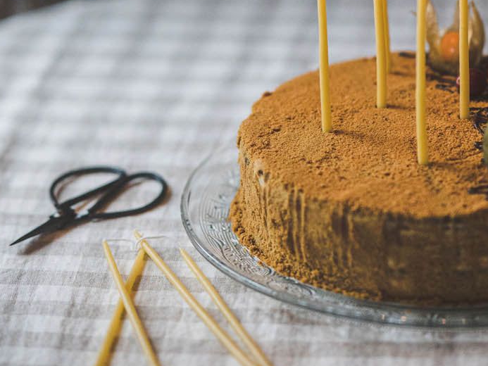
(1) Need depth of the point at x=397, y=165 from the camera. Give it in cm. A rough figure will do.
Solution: approx. 79cm
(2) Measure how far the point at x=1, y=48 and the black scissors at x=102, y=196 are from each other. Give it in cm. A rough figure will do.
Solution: approx. 26cm
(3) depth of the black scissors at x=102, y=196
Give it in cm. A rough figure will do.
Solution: approx. 87cm
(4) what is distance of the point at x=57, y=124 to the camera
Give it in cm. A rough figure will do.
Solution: approx. 97cm
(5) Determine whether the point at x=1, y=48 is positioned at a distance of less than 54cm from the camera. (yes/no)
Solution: no
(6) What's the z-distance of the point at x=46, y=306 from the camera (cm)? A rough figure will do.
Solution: approx. 77cm
